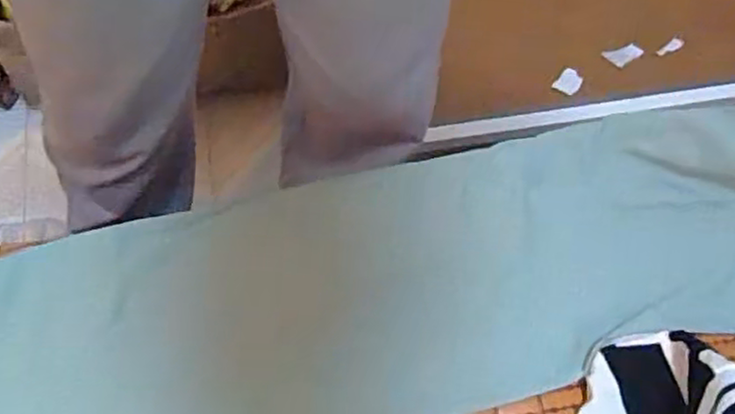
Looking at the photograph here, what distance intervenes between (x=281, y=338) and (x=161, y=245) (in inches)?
4.71

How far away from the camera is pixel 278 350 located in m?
0.488

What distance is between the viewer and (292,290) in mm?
510

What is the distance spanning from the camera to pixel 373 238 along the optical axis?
530 mm

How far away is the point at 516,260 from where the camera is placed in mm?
526

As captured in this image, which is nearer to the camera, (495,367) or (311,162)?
(495,367)

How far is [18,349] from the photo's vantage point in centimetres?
48.7

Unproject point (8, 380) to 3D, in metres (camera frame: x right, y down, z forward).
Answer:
(-0.251, 0.123, 0.476)

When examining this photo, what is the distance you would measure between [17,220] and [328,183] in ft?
2.623

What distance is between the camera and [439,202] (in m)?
0.547

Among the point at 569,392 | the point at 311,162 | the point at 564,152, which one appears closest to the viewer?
the point at 569,392

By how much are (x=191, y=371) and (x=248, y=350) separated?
0.042 meters

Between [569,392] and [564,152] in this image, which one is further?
[564,152]

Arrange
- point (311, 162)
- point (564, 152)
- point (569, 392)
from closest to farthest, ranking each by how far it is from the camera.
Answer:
point (569, 392) < point (564, 152) < point (311, 162)

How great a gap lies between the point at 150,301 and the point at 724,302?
434mm

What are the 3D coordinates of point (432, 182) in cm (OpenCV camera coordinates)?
(5.4, -1.8, 55.3)

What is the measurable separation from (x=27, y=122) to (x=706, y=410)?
3.804ft

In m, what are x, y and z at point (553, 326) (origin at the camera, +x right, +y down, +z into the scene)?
(0.139, 0.091, 0.496)

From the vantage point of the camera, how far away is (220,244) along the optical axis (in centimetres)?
52.8

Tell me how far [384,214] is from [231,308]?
139mm

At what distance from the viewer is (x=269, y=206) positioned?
1.776 ft

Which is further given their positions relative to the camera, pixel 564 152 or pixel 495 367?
pixel 564 152

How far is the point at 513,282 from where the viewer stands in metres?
0.517
